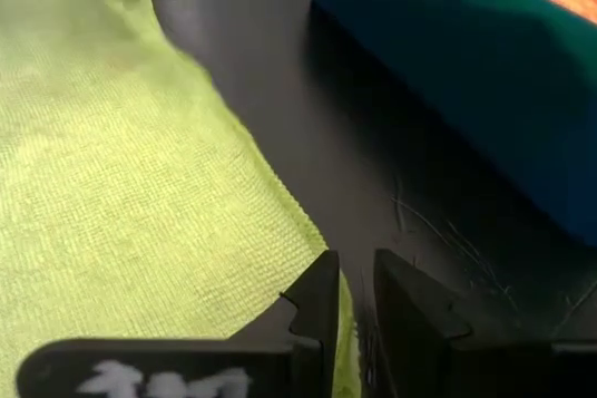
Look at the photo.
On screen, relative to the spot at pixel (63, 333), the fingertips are higher.
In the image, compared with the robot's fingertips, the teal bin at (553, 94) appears higher.
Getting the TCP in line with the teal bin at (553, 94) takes 6 cm to the right and 5 cm up.
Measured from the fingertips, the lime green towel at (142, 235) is 8 cm away.
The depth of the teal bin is 11 cm.
